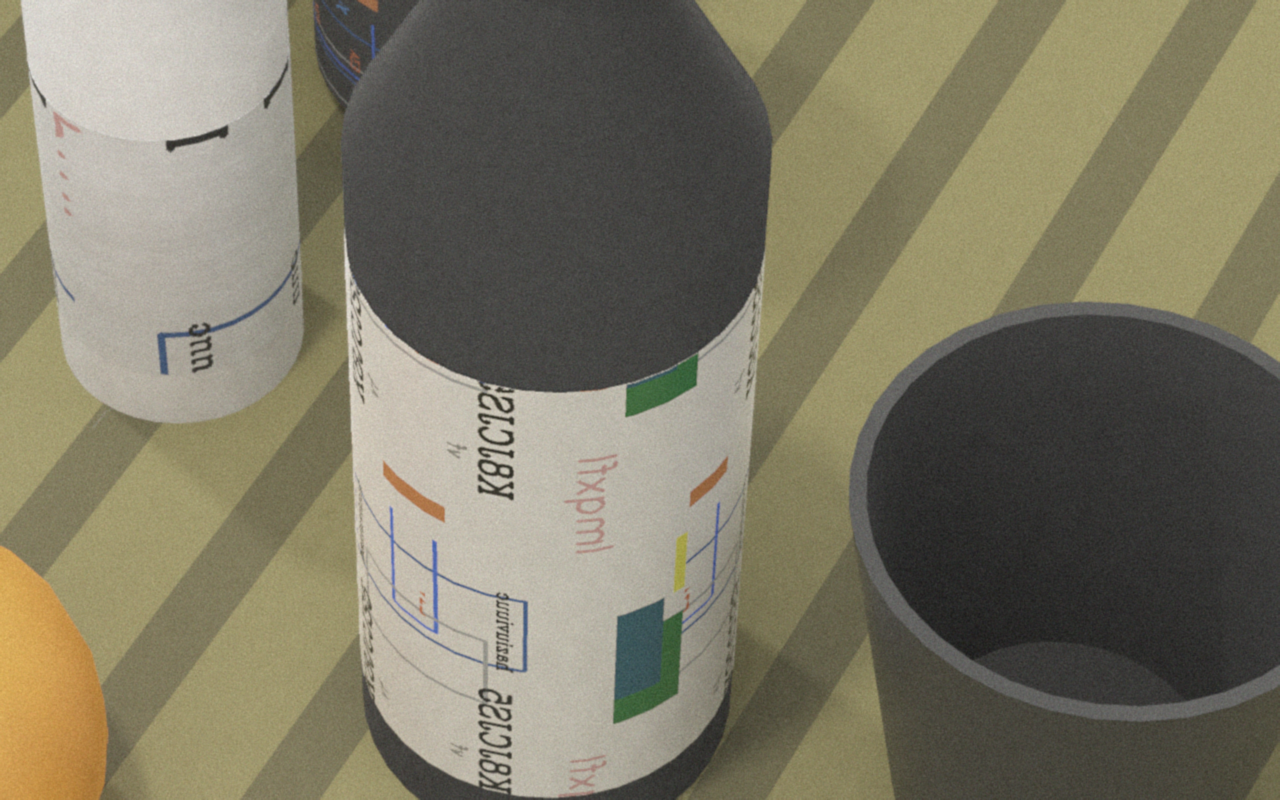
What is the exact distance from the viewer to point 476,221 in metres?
0.660

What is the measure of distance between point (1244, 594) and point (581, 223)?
0.177 metres

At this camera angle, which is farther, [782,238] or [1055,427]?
[782,238]

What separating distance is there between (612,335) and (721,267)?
0.068ft

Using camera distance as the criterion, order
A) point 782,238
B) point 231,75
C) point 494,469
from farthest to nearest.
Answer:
point 782,238
point 231,75
point 494,469

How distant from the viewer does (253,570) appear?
819 millimetres

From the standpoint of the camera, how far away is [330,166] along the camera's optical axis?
2.901ft

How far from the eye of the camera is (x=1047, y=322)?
75.5 cm

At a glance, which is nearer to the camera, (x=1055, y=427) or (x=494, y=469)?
(x=494, y=469)

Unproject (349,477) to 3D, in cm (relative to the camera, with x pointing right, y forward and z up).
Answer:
(-5.6, 83.4, -1.5)

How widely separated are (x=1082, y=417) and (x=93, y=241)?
0.616 ft

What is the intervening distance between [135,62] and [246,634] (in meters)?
0.115

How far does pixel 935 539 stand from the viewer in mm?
775

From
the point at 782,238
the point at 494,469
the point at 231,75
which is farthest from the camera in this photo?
the point at 782,238

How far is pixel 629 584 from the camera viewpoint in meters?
0.725

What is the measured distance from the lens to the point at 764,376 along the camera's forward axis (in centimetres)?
85.2

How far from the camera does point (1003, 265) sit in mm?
872

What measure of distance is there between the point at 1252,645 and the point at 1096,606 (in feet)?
0.121

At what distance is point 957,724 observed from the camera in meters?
0.723

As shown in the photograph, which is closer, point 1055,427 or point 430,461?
point 430,461

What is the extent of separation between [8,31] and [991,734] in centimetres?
30.0

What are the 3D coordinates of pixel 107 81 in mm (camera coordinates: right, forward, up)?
(-95, 767, 57)

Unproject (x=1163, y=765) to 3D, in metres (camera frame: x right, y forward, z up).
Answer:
(0.087, 0.717, -0.061)
